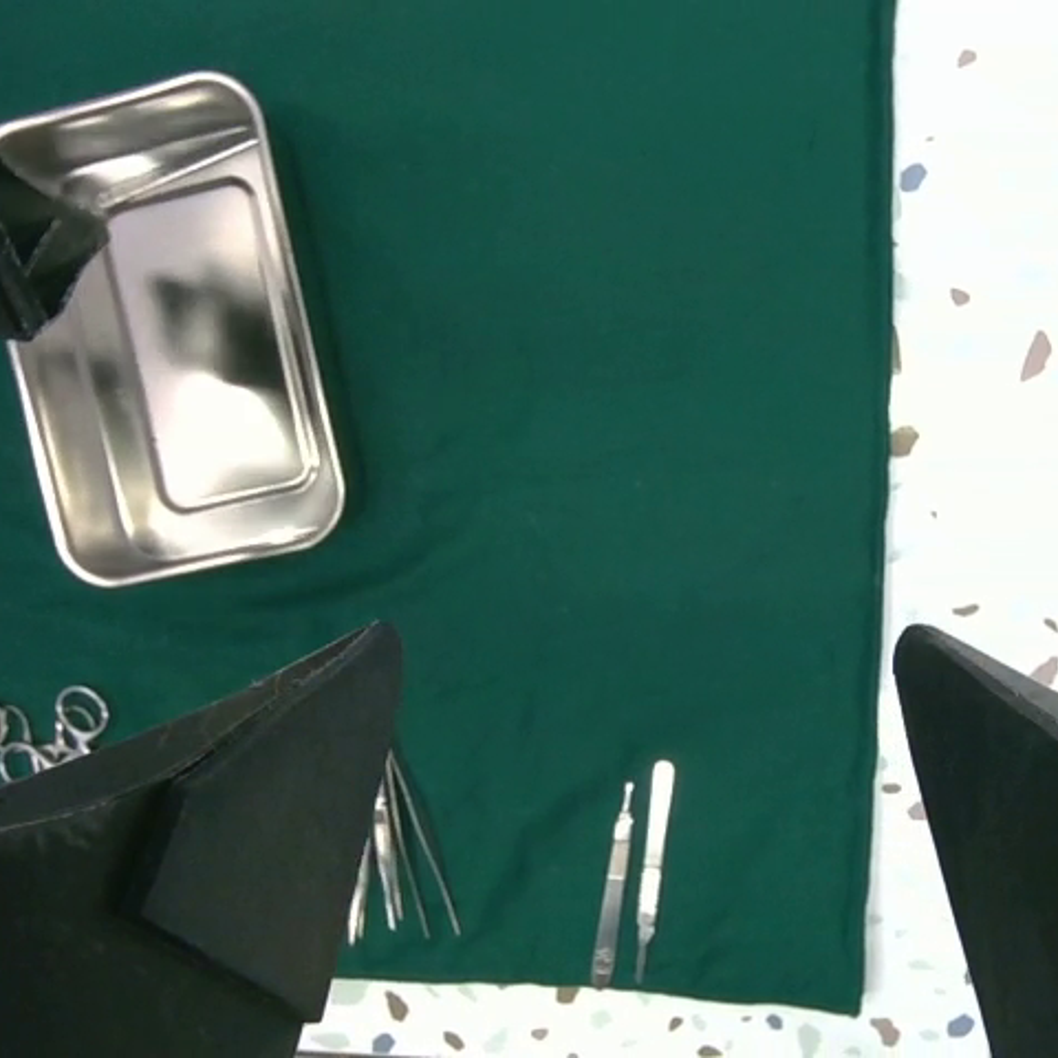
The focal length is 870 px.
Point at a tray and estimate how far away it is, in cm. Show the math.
Position in the image: (184, 446)
Edges: (14, 363), (301, 299)
Size in pixels = √((301 − 14)² + (363 − 299)²) = 294 px
Actual size ≈ 15.8 cm
Depth = focal length × actual size ÷ size in pixels = 870 × 15.8 ÷ 294 = 46.8 cm
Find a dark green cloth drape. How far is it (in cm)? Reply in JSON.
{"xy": [589, 221], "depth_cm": 45.7}
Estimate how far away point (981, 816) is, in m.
0.11
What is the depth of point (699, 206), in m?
0.45
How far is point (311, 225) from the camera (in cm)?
46.8
